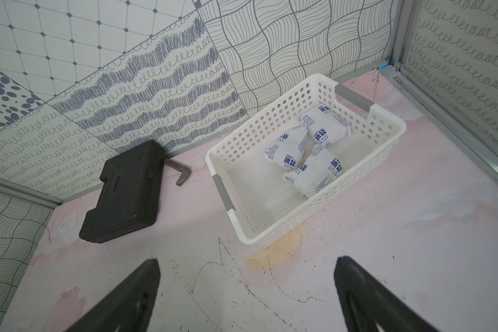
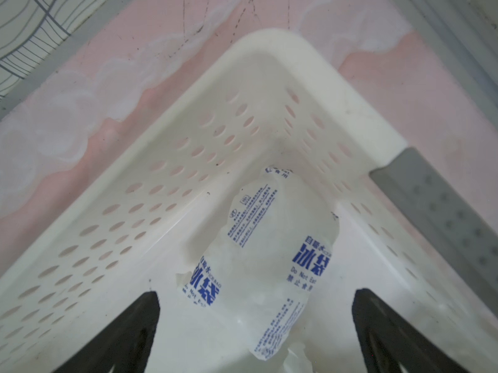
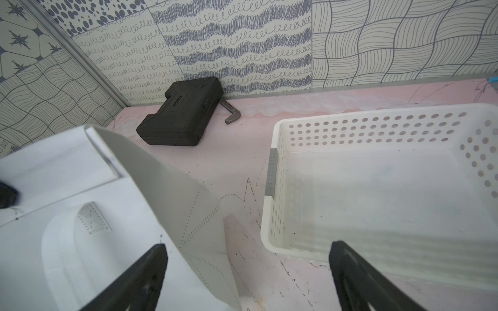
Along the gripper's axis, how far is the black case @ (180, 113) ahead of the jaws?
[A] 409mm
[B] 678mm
A
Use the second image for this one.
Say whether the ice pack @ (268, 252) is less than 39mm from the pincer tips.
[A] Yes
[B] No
A
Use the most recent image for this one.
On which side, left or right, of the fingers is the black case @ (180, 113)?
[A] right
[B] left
B
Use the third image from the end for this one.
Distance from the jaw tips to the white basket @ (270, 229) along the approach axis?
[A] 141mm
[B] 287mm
A
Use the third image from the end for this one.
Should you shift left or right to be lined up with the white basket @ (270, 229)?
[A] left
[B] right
B
